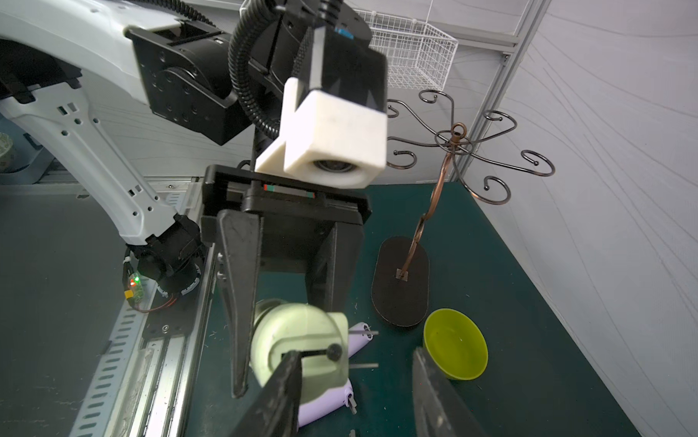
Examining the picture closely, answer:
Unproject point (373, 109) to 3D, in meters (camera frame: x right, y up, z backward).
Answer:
(0.009, 0.036, -0.092)

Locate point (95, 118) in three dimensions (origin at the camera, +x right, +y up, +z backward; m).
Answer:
(-0.308, 0.113, -0.317)

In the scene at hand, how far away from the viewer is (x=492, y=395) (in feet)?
1.501

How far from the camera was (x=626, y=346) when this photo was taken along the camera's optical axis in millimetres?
469

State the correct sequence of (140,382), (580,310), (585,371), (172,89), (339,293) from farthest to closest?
(580,310) → (585,371) → (140,382) → (172,89) → (339,293)

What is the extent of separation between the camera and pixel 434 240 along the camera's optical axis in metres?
0.697

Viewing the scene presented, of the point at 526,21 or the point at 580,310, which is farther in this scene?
the point at 526,21

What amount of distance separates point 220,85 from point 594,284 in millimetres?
711

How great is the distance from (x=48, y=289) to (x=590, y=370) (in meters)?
1.035

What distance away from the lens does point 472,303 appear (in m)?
0.580

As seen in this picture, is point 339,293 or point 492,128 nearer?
point 339,293

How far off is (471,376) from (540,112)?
0.578 m

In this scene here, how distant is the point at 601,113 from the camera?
495 millimetres

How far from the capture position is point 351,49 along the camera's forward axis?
9.3 centimetres

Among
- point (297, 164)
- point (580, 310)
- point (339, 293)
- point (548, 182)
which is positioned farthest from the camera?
point (548, 182)

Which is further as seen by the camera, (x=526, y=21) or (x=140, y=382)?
(x=526, y=21)

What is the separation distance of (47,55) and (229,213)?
305 millimetres

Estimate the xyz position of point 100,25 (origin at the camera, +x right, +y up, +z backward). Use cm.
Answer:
(-19.1, 13.7, -19.9)

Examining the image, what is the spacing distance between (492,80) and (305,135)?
2.669ft

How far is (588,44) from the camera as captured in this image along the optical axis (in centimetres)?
51.1

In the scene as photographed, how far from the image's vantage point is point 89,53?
8.42 inches

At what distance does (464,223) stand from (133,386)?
0.794 meters

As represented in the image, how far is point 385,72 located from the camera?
3.84 inches
